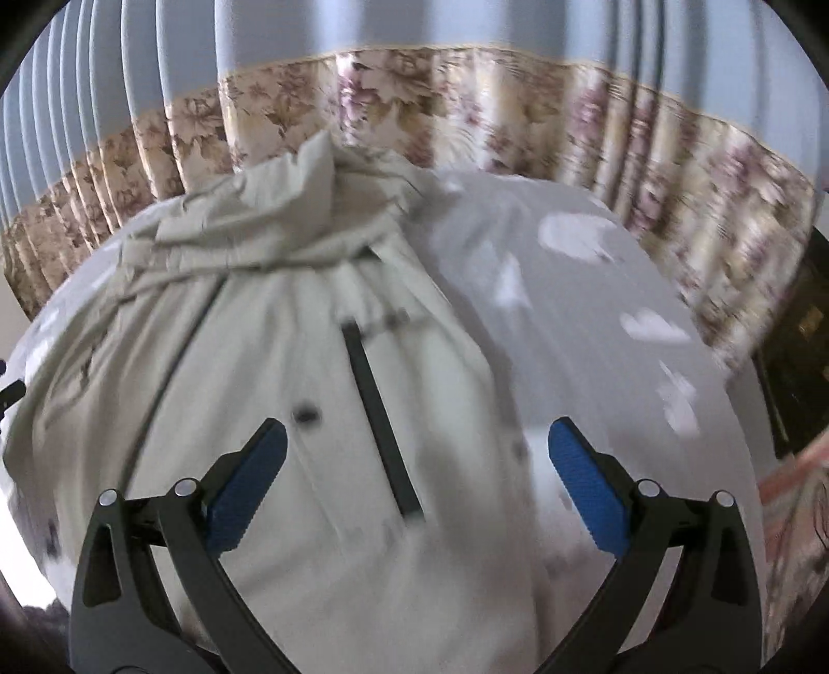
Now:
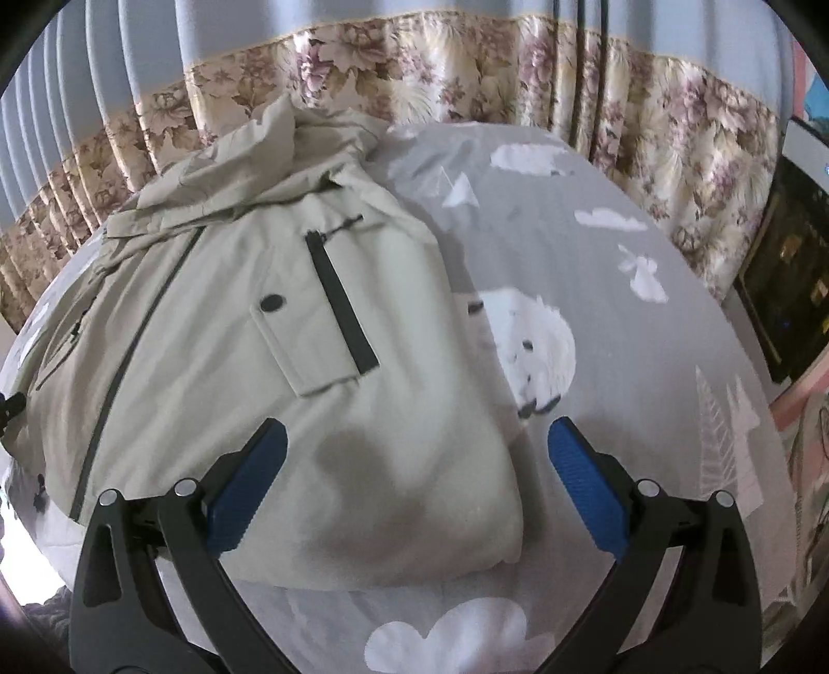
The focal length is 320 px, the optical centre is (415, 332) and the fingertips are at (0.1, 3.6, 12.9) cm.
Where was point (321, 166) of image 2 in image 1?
[361, 231]
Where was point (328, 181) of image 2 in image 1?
[368, 251]
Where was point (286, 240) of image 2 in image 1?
[320, 328]
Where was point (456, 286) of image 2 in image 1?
[504, 423]
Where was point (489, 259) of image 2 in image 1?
[538, 385]
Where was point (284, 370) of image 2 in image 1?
[321, 501]
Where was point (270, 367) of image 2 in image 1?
[306, 495]
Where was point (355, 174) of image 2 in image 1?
[398, 250]
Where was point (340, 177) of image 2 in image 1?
[382, 251]
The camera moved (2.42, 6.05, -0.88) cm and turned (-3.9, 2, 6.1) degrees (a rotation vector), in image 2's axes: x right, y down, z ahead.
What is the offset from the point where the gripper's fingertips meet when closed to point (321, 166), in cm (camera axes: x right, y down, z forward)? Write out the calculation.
Same point in image 1: (361, 231)
Lens distortion: too large to triangulate
Depth by eye: about 27.8 cm
Right of the camera: about -9.4 cm
Down from the camera: about -16.6 cm
Offset = (right, down, depth) - fingertips = (-9.4, -16.6, 27.8) - (0.1, 3.6, 12.9) = (-9.5, -20.2, 14.9) cm
If I closed now, would that point be between the fingertips? no
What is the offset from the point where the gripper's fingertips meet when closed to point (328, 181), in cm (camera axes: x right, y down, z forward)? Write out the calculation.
Same point in image 1: (368, 251)
Lens distortion: too large to triangulate
Depth by eye: about 28.1 cm
Right of the camera: about -8.5 cm
Down from the camera: about -14.8 cm
Offset = (right, down, depth) - fingertips = (-8.5, -14.8, 28.1) - (0.1, 3.6, 12.9) = (-8.6, -18.4, 15.2) cm
If I closed now, would that point be between the fingertips? no
